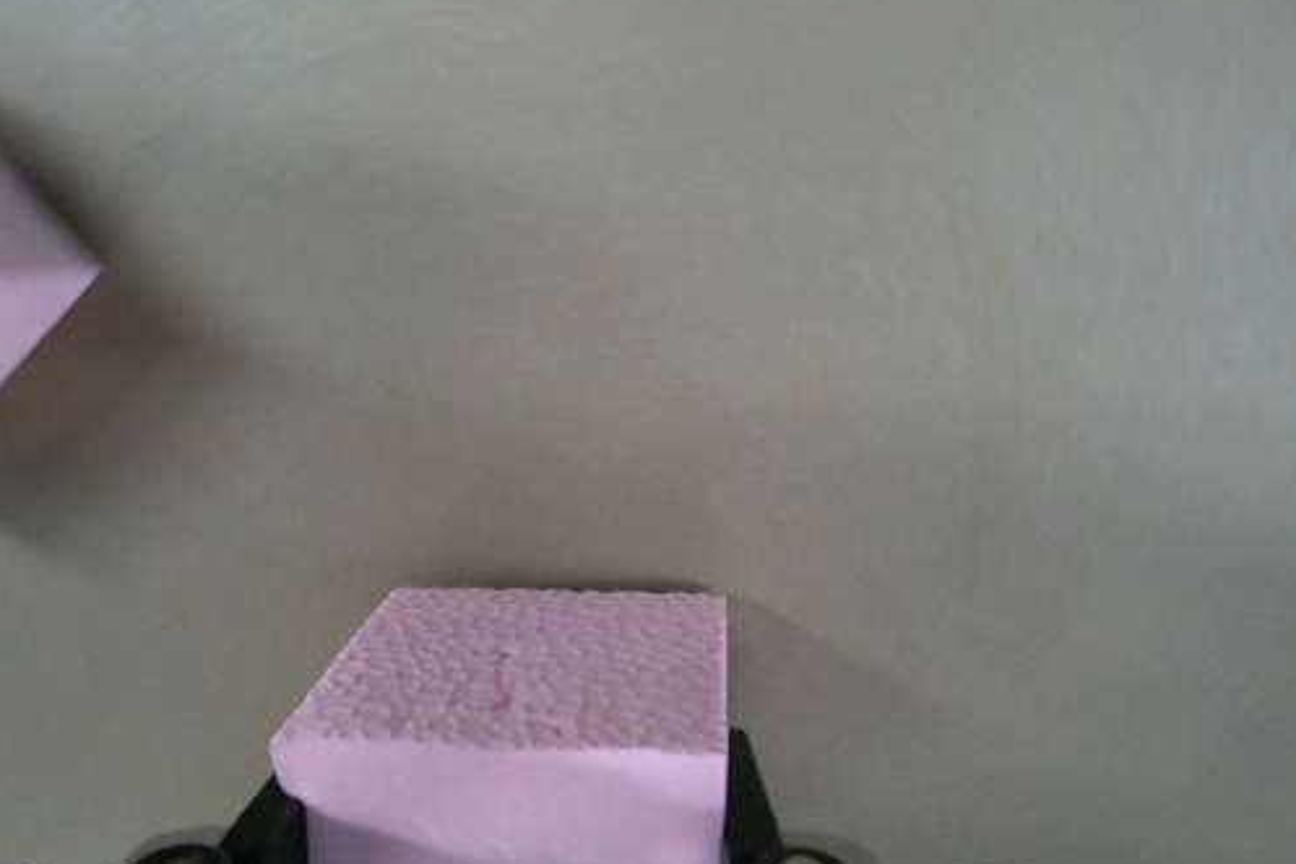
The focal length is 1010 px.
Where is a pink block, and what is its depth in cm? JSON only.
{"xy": [506, 761], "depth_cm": 12.6}
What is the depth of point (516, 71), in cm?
16.9
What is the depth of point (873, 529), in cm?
17.5
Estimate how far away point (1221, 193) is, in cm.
15.9
